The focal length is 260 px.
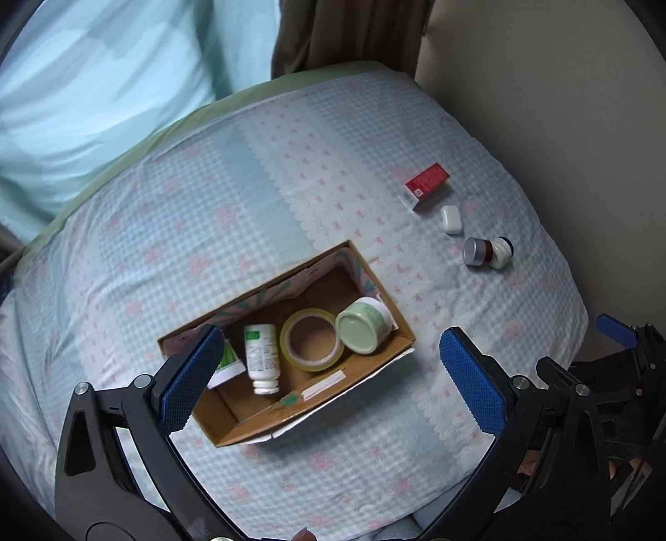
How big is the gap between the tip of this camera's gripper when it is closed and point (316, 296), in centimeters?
28.4

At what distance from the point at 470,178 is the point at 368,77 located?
0.395m

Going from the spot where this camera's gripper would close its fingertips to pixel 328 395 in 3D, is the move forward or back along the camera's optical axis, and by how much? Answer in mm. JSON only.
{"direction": "forward", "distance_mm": 153}

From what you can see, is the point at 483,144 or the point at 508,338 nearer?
the point at 508,338

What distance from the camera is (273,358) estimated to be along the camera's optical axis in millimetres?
346

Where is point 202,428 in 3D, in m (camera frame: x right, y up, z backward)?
(-0.175, -0.229, -0.251)

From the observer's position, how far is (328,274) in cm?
42.2

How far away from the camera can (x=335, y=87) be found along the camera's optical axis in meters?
0.563

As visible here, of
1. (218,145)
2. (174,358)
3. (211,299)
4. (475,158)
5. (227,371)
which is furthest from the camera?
(475,158)

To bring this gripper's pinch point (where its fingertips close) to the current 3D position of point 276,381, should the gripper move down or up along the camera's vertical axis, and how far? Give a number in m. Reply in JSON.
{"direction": "down", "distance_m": 0.154}

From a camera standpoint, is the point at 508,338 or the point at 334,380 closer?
the point at 334,380

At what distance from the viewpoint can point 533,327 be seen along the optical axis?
0.406 m

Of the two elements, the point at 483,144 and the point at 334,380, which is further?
the point at 483,144

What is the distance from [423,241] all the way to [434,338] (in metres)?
0.179

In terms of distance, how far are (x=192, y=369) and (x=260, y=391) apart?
0.298m

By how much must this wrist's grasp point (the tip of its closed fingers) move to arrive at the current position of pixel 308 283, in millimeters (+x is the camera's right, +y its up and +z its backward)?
(-39, -8, -268)

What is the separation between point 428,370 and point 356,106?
23.43 inches

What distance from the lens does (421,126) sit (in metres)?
0.547

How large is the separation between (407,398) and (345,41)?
0.921 meters

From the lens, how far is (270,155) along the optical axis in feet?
1.612

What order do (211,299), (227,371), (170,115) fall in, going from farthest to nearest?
1. (170,115)
2. (211,299)
3. (227,371)

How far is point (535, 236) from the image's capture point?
0.484 m

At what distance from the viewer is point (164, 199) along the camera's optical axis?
445mm

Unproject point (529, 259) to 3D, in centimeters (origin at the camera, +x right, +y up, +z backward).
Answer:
(44.5, -0.8, -46.0)

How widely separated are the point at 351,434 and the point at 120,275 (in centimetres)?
53.0

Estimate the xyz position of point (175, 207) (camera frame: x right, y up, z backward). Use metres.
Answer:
(-0.320, 0.099, -0.442)

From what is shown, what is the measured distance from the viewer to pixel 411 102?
0.578 metres
